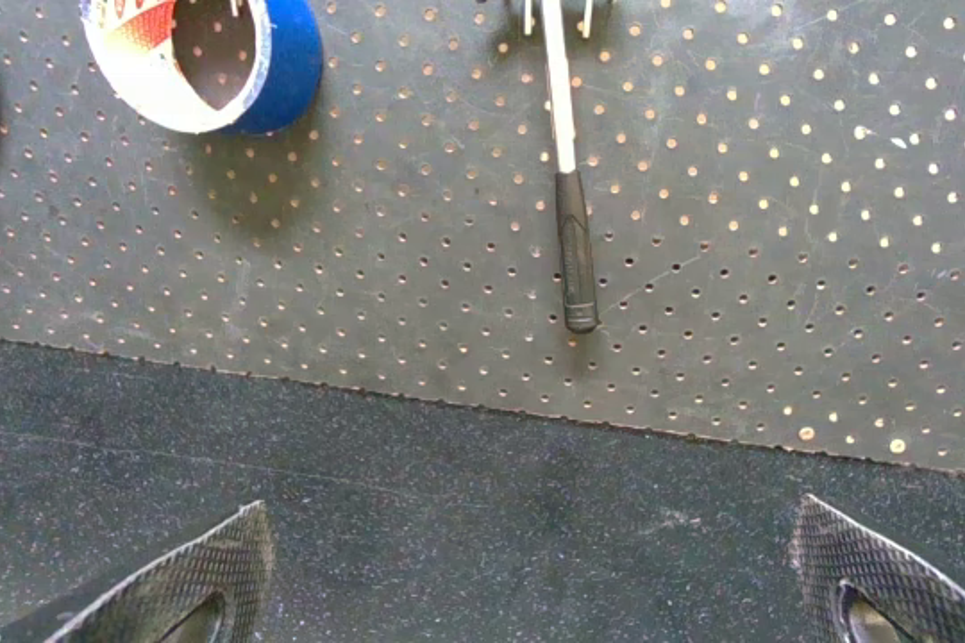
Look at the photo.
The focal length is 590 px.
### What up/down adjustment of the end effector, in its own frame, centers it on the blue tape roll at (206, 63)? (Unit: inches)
Up 2.0 in

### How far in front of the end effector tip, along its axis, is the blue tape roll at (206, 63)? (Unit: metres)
0.273 m

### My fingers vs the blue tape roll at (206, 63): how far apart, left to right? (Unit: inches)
Left 7.3 in

